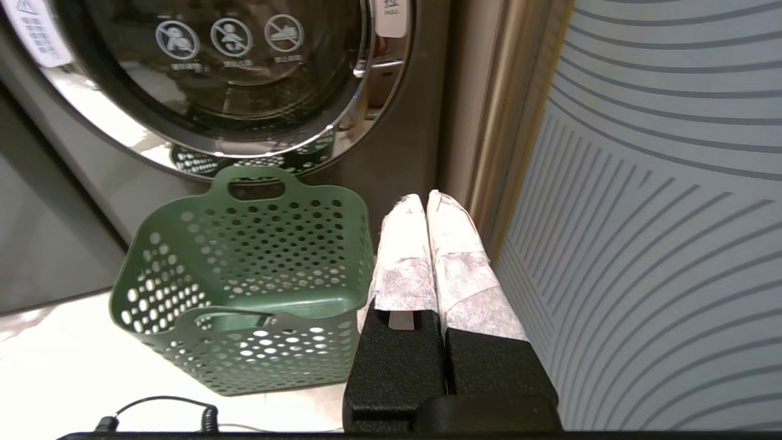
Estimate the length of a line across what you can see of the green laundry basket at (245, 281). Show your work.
Real size ≈ 40.3 cm
Edge pixels: (212, 390), (280, 169)
Apparent size = √((280 − 212)² + (390 − 169)²) = 231 px
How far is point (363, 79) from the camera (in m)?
0.64
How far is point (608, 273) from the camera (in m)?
0.30
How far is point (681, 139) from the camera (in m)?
0.21
